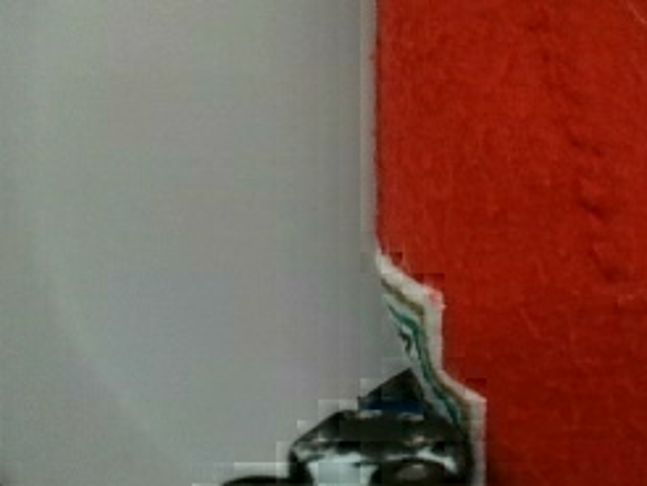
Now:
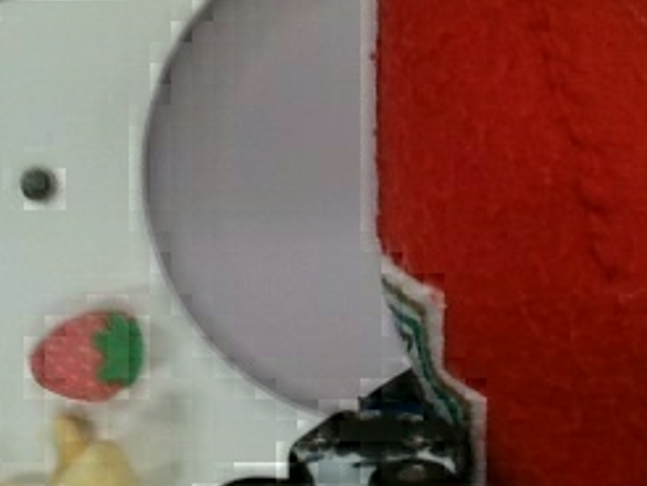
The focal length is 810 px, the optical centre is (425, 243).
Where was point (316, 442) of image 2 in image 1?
on the gripper
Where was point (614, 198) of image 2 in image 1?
moved
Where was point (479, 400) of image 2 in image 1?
moved
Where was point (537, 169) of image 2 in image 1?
moved
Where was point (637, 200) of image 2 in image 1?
moved
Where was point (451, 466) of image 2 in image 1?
on the gripper
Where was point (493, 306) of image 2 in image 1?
moved
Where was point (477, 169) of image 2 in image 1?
moved
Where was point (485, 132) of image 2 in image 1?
moved
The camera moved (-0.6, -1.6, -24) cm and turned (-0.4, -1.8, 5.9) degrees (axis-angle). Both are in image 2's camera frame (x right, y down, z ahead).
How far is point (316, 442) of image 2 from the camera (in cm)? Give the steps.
Same point in image 1: it moves with the camera, so can't triangulate
Depth ≈ 11.7 cm
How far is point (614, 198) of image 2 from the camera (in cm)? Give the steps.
Same point in image 1: it moved, so can't triangulate
Depth ≈ 12.1 cm
